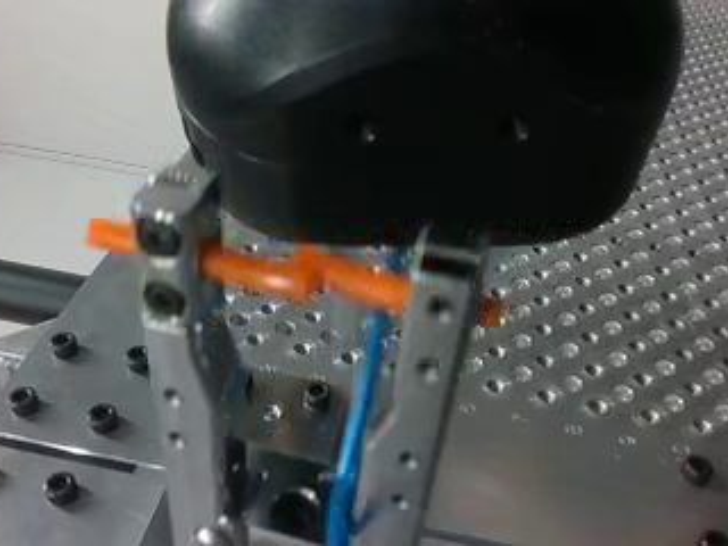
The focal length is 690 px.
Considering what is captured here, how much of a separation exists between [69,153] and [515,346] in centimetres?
158.5

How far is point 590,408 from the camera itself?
0.906 ft

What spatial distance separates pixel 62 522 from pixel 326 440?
0.292ft

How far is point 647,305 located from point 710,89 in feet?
0.960

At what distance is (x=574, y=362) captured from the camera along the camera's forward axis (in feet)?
0.966

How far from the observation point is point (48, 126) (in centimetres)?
160.4

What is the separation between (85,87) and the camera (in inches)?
59.89

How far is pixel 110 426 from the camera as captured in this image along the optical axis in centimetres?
24.3

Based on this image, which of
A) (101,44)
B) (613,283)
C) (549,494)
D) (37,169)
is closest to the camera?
(549,494)

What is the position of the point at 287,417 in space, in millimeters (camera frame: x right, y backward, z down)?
(-28, -251, 53)

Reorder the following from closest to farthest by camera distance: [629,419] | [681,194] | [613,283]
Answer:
[629,419]
[613,283]
[681,194]

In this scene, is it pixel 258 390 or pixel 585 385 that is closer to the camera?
pixel 258 390

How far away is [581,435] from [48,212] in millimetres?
1486

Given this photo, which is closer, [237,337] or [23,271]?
[237,337]

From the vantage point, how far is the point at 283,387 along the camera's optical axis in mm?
261

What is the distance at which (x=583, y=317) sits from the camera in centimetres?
31.8

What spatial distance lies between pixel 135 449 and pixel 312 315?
9.7cm

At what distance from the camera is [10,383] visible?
25.4cm

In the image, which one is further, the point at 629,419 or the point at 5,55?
the point at 5,55

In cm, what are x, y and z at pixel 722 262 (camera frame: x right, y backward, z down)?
(18.4, -36.2, -0.5)

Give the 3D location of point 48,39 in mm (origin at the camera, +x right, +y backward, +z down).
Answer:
(-667, -1464, -493)

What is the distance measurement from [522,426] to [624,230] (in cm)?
16.2

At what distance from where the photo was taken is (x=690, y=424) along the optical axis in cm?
27.4
